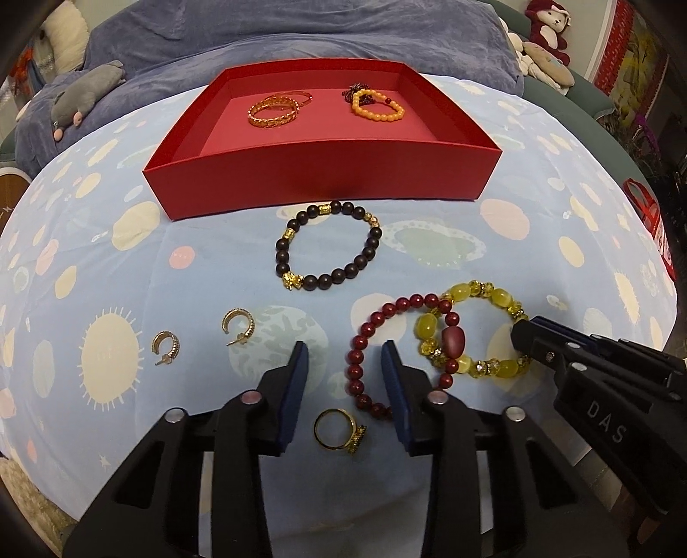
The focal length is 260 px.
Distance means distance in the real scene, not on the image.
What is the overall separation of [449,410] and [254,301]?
11.1 centimetres

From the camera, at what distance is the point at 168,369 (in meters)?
0.12

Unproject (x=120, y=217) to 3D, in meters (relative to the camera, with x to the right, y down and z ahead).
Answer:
(-0.199, -0.055, 0.167)

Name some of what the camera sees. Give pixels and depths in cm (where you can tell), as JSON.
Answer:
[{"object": "blue blanket", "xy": [300, 38]}, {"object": "bed sheet", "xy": [128, 266], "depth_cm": 14.4}, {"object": "red bracelet", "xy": [358, 341]}, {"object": "red box", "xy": [322, 171], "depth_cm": 15.3}, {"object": "gold ring", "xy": [338, 434]}, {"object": "spotted bedsheet", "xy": [429, 240], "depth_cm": 16.6}]

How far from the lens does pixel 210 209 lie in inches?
6.41

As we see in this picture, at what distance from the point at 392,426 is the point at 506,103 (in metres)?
0.57

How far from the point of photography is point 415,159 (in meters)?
0.15

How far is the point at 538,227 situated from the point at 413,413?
0.20m

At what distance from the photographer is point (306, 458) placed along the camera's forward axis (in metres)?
0.10

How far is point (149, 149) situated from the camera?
8.71 inches

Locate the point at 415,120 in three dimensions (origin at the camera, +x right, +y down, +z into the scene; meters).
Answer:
(0.081, -0.179, 0.253)

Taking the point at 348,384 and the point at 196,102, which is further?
the point at 196,102

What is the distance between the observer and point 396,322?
13.7cm

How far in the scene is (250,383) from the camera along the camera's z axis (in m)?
0.12

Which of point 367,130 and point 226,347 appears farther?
point 367,130

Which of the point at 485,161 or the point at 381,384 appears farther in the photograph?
the point at 485,161

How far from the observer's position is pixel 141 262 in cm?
14.6

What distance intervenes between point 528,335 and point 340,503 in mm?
131
